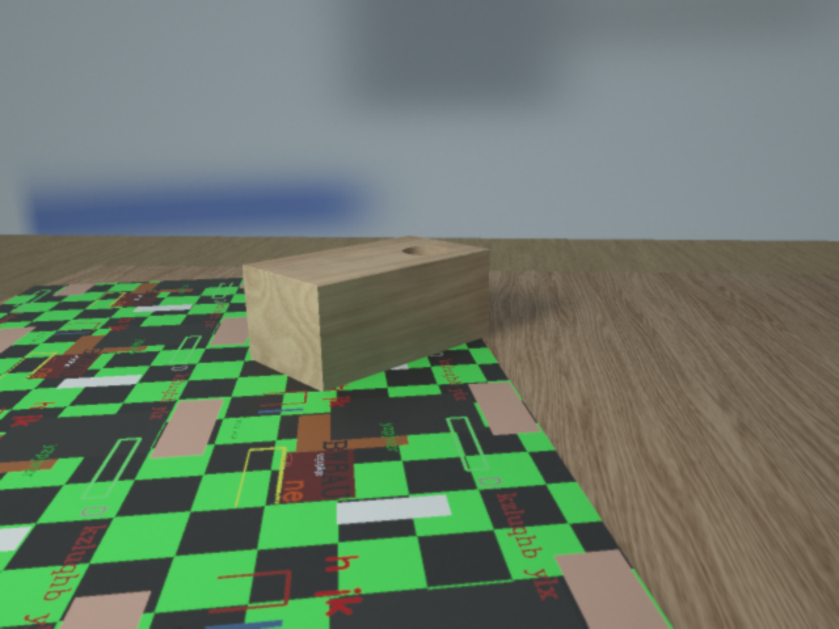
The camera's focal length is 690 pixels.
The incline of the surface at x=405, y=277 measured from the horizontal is 90 deg.
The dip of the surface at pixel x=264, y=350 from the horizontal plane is 90 deg.
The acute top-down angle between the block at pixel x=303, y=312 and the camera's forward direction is 47 deg.
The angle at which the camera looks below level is 16 deg.
